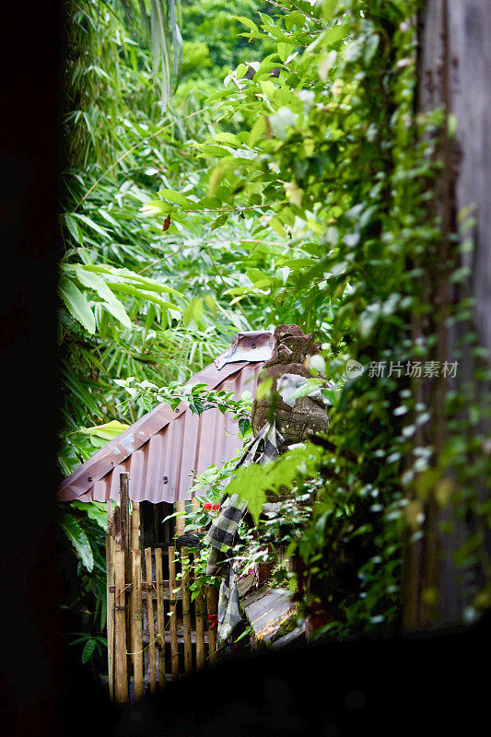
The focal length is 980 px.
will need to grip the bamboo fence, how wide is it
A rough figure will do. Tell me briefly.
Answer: The breadth of the bamboo fence is about 0.5 meters.
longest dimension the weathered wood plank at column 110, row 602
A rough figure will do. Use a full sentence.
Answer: A ruler laid along the weathered wood plank at column 110, row 602 would read about 1.0 meters.
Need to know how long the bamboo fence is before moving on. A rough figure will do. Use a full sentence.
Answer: The maximum extent of the bamboo fence is roughly 1.1 meters.
